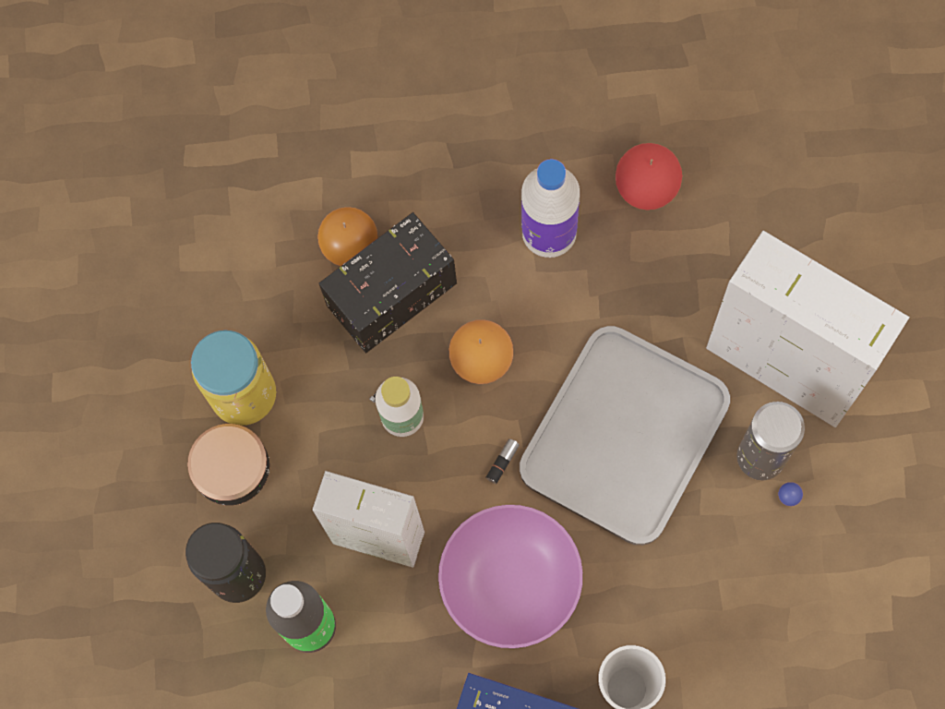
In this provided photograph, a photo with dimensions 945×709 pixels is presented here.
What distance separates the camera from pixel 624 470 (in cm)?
177.7

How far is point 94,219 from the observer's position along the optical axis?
1889 mm

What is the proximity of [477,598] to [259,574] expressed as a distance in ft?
0.761

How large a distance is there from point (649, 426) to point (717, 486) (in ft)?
0.321

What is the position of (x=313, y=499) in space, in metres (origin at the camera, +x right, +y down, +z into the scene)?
(-0.174, 0.159, 1.781)

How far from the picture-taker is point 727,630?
5.658 feet

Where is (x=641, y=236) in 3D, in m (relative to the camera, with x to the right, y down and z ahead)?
(0.193, -0.134, 1.860)

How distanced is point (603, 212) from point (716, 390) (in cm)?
24.5

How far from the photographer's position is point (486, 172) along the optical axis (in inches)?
74.43

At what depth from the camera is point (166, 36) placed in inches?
77.03

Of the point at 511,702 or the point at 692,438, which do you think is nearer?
the point at 511,702

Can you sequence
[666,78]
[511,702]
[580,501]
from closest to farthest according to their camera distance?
[511,702] < [580,501] < [666,78]

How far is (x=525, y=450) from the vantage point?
1778 millimetres

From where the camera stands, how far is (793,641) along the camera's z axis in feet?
5.640

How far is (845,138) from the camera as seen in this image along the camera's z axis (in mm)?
1889

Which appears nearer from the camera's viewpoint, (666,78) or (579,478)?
(579,478)

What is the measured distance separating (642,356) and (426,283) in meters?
0.254
